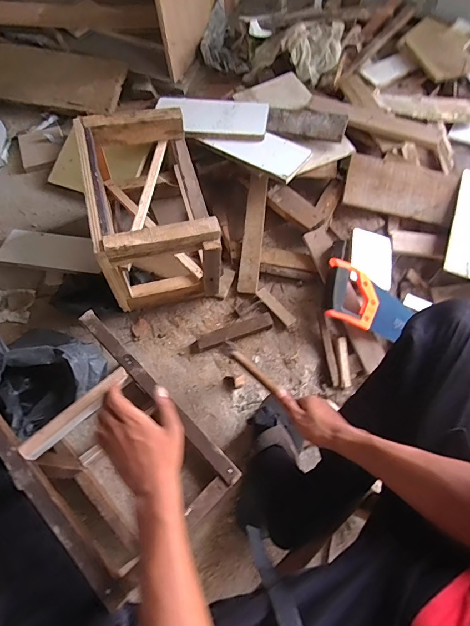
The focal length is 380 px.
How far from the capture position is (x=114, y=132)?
2.585 feet

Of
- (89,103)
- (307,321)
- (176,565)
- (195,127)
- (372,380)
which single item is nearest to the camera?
(176,565)

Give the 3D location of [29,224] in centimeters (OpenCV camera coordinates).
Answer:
(-51.4, -22.0, 97.4)

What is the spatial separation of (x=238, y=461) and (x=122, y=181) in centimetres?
67.7

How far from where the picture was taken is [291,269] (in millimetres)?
881

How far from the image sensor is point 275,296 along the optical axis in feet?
2.893

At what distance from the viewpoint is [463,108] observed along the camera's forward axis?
104.3 cm

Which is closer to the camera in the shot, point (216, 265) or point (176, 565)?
point (176, 565)

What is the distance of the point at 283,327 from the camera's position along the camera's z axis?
2.768 feet

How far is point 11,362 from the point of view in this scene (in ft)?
2.367

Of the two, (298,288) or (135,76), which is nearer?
(298,288)

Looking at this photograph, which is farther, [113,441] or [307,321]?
[307,321]

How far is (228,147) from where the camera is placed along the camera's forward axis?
93.5 centimetres

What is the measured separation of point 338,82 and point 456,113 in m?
0.331

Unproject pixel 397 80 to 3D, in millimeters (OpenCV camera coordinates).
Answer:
(470, -671, 1112)

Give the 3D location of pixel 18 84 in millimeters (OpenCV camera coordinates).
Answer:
(-624, -659, 1137)

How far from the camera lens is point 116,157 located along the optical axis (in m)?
1.030

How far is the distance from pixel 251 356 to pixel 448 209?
62.1 centimetres

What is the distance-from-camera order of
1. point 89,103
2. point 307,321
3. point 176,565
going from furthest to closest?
point 89,103 > point 307,321 > point 176,565

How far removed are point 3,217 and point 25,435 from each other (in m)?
0.585

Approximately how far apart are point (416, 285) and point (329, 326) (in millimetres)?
254

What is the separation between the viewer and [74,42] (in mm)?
1208

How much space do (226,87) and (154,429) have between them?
1.058 metres
